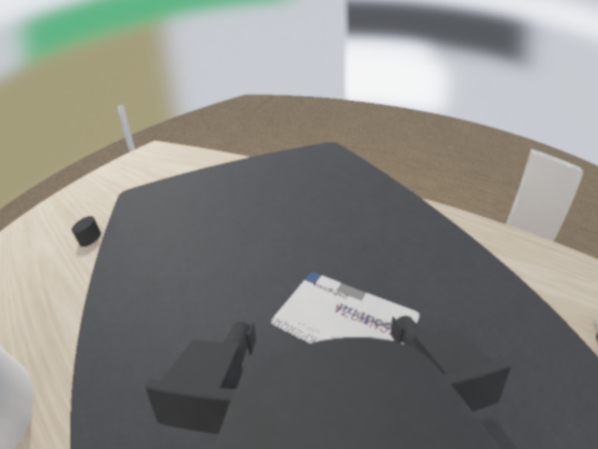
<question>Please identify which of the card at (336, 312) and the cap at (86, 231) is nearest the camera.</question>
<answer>The card.</answer>
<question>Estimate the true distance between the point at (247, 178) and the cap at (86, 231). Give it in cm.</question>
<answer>Approximately 20.8 centimeters.</answer>
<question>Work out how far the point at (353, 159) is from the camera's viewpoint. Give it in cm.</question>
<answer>Approximately 38.2 centimeters.</answer>
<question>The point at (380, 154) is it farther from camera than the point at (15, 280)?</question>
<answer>Yes.</answer>
